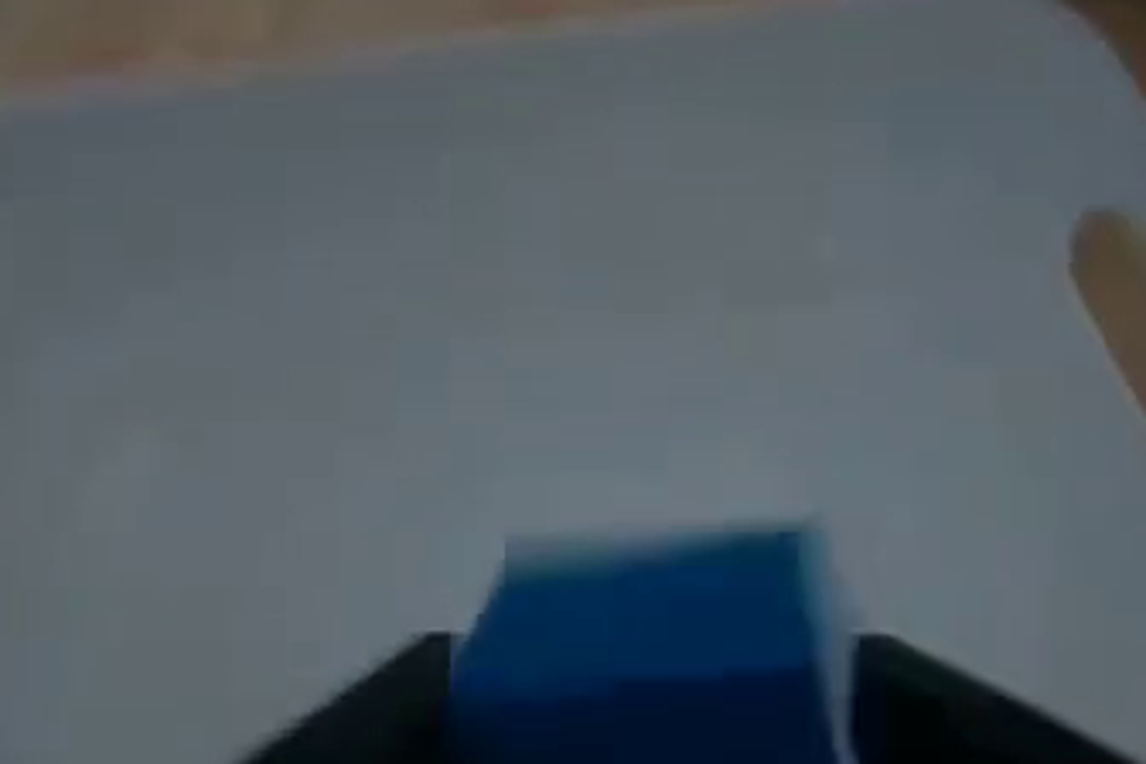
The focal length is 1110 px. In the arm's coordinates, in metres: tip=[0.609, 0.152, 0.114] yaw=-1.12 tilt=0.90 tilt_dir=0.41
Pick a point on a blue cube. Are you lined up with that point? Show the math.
Blue cube: pixel (656, 755)
Going straight down, the gripper lands at: (669, 694)
Error right in the image ≈ -0.003 m
Error up in the image ≈ -0.012 m
Image right, in the arm's axes = (cos(yaw), sin(yaw)) = (cos(-1.12), sin(-1.12)) = (0.436, -0.900)
Image up, in the arm's axes = (-sin(yaw), cos(yaw)) = (0.900, 0.436)
Move = error right * image right + error up * image up = -0.003 * (0.436, -0.900) + (-0.012) * (0.900, 0.436) = (-0.012, -0.003) m
New position = tip + move = (0.609, 0.152) + (-0.012, -0.003) = (0.597, 0.149) m
Distance to move = sqrt((-0.012)^2 + (-0.003)^2) = 0.012 m
Lined up (within 0.02 m)? 0.012 < 0.02, so yes
